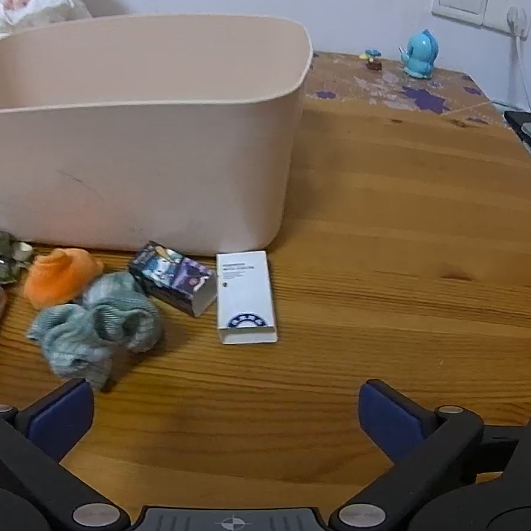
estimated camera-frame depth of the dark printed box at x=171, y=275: 26.0 cm
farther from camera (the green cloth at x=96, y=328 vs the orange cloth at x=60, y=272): the orange cloth
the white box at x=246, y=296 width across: 3.2 cm
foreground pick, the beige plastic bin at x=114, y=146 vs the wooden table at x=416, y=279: the beige plastic bin
